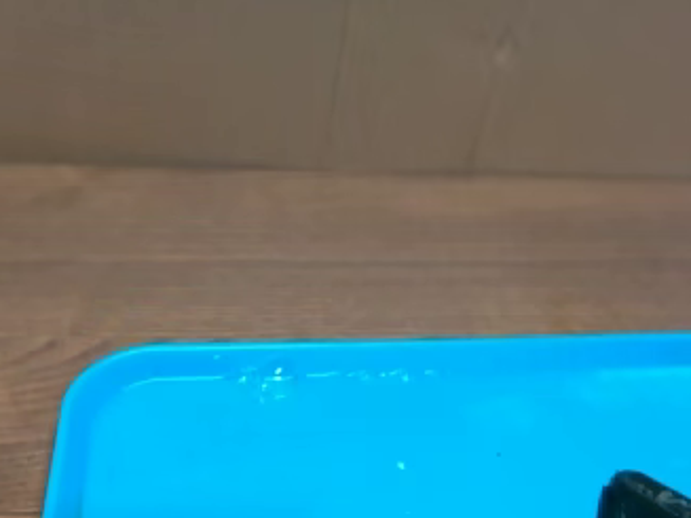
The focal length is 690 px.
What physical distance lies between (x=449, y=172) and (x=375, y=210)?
12.6cm

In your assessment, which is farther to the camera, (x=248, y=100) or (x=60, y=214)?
(x=248, y=100)

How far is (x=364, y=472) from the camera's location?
0.320m

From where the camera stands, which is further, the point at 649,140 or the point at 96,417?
the point at 649,140

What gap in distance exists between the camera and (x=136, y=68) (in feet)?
1.801

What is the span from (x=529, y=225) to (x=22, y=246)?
0.398m

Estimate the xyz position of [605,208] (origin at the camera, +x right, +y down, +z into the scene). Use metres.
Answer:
(0.230, -0.045, 0.643)

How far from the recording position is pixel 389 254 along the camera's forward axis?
51.3 cm

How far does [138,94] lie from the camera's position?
561 mm

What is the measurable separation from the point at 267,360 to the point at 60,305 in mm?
136

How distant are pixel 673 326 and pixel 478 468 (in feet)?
0.712

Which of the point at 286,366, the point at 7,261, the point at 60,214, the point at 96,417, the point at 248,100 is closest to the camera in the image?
the point at 96,417

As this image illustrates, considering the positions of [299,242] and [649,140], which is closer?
[299,242]

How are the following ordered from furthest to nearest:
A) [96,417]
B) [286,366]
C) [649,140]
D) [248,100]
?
[649,140] → [248,100] → [286,366] → [96,417]

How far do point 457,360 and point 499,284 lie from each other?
116 millimetres

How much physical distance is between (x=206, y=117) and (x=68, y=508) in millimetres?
387

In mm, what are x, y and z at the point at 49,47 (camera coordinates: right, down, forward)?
(-237, -170, 526)

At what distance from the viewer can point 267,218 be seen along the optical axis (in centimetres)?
53.5

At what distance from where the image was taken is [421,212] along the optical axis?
0.584m

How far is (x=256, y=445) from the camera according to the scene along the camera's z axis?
32.3 cm

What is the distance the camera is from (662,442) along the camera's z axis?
370mm

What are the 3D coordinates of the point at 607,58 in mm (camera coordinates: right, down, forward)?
(233, -180, 644)

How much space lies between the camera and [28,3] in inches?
19.87
